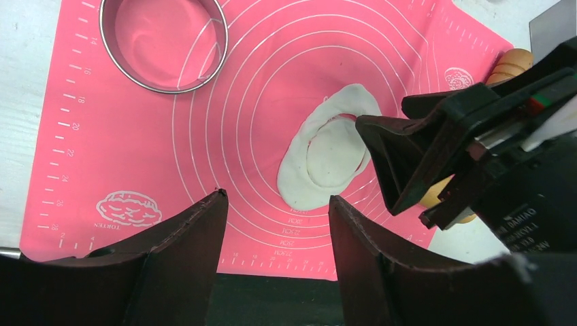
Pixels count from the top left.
If the goal is to get the wooden rolling pin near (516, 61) farther from the photo's vertical midline, should I tap its left or right side?
A. left
B. right
A. left
To hide the wooden rolling pin, which half of the photo should you cover, the left or right?
A. left
B. right
B. right
